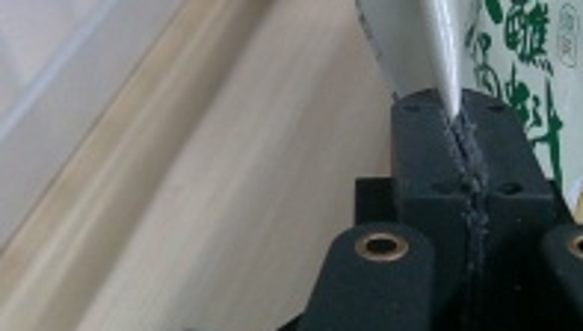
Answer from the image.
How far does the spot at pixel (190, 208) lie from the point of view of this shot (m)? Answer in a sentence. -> The spot at pixel (190, 208) is at a depth of 0.205 m.
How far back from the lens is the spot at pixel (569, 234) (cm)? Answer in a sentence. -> The camera is separated from the spot at pixel (569, 234) by 7.0 cm.
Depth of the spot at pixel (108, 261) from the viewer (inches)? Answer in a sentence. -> The spot at pixel (108, 261) sits 7.7 in from the camera.
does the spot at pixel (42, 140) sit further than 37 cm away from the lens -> no
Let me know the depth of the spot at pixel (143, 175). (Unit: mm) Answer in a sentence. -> From the lens, the spot at pixel (143, 175) is about 210 mm away.
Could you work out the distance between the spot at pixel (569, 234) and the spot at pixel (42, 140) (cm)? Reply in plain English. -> Straight-line distance, the spot at pixel (569, 234) to the spot at pixel (42, 140): 14.7 cm.
